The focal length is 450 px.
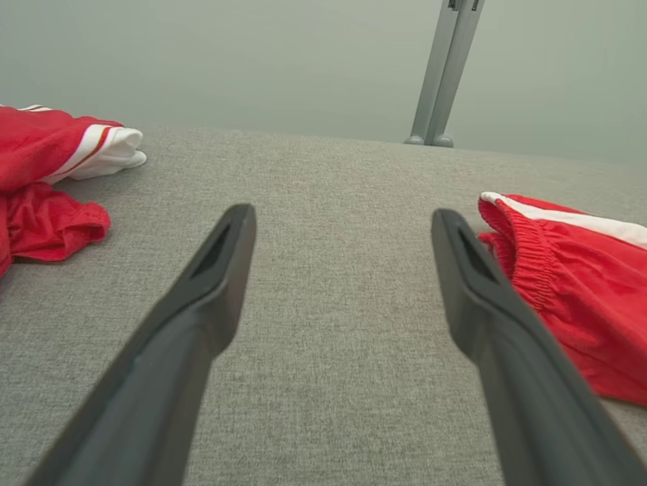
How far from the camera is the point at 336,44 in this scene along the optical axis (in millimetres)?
663

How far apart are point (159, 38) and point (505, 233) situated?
0.593 meters

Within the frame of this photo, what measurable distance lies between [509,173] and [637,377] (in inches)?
9.50

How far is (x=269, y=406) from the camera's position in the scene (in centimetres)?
20.8

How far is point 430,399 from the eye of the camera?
0.717 ft

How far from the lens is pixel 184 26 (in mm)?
635

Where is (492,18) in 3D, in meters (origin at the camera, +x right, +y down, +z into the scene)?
(0.268, -0.355, 0.663)

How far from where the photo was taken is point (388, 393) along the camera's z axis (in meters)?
0.218

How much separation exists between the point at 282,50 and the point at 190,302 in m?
0.666

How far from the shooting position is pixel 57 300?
236 mm

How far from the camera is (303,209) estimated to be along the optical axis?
0.321 meters

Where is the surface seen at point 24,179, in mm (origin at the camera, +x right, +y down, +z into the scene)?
(-169, -36, 246)

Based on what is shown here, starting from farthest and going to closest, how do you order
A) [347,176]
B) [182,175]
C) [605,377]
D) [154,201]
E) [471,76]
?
[471,76] → [347,176] → [182,175] → [154,201] → [605,377]

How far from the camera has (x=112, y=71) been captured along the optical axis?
2.188ft

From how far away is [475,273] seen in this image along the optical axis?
0.269 feet

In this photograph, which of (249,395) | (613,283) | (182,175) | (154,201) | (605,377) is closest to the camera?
(249,395)

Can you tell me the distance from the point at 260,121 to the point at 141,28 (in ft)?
0.742

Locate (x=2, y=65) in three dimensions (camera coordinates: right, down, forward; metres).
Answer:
(-0.496, -0.272, 0.651)

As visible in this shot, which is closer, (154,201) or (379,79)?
(154,201)

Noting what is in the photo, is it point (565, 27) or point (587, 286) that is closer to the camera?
point (587, 286)

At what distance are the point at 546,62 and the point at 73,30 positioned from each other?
2.484 feet

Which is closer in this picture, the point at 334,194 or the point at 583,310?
the point at 583,310

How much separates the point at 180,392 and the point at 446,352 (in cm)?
19.3
